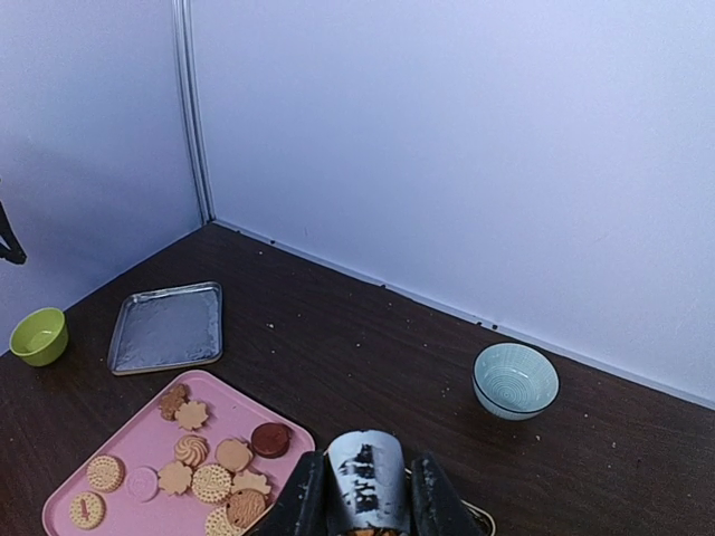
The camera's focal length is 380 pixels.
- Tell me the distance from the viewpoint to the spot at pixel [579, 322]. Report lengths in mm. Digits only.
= 512
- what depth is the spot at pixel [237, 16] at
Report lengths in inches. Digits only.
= 22.5
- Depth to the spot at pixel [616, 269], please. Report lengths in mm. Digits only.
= 446
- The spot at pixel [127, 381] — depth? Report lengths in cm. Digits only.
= 45.5
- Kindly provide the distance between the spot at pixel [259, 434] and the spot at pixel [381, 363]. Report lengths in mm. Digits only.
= 195
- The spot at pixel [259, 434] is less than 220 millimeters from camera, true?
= nope
